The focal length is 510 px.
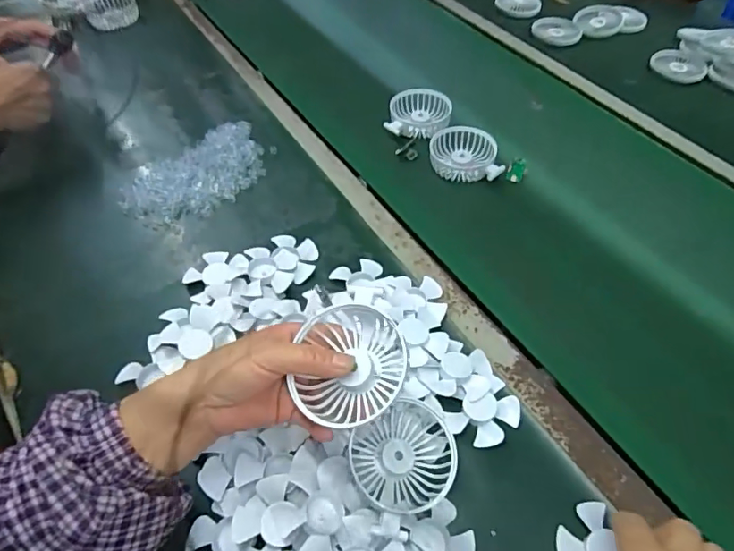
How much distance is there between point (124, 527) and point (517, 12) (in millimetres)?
1070

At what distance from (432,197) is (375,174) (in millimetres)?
88

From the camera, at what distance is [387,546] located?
0.383 metres

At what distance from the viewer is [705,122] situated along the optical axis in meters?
0.765

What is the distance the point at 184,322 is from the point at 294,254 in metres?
0.138

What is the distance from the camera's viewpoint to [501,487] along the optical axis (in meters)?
0.431

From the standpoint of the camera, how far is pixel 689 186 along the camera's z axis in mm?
690

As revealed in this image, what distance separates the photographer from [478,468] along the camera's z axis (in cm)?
44.1

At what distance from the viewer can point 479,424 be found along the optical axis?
1.504 feet

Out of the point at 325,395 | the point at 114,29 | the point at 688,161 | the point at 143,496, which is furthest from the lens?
the point at 114,29

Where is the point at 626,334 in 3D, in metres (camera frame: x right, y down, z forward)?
(0.271, 0.061, 0.519)

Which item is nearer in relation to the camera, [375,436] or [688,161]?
[375,436]

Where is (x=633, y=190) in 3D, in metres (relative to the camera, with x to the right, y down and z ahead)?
(0.397, -0.126, 0.739)

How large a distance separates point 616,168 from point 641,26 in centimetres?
39.8

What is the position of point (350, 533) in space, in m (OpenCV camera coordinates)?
(-0.012, 0.194, 0.387)

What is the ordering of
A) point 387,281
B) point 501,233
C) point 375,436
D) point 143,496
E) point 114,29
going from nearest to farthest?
1. point 143,496
2. point 375,436
3. point 387,281
4. point 501,233
5. point 114,29

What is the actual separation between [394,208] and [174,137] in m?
0.362

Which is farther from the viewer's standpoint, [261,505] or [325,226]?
[325,226]

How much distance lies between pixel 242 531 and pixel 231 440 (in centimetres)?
7.3

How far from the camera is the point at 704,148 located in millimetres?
720

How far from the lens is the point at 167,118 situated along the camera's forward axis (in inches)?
31.59

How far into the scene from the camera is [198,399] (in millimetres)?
361

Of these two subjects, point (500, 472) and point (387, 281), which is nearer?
point (500, 472)
